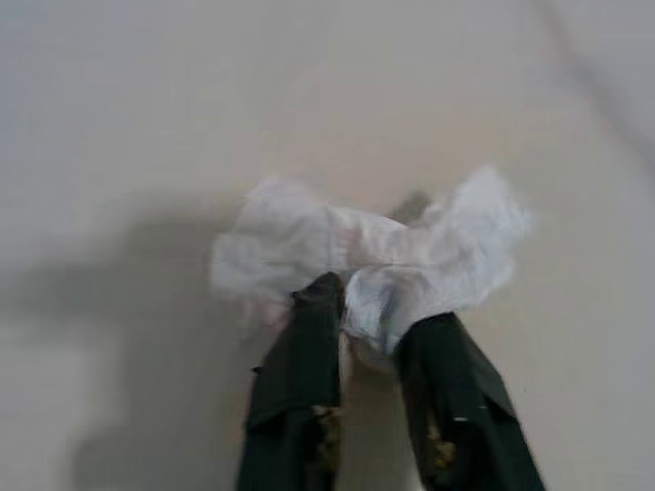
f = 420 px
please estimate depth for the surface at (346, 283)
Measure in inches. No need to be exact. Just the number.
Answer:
4
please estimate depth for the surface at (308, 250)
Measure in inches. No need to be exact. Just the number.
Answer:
4
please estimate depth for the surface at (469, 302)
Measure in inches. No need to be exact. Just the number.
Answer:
3
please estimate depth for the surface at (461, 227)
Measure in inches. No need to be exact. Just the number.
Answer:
4
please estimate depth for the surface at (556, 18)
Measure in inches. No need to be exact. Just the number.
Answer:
6
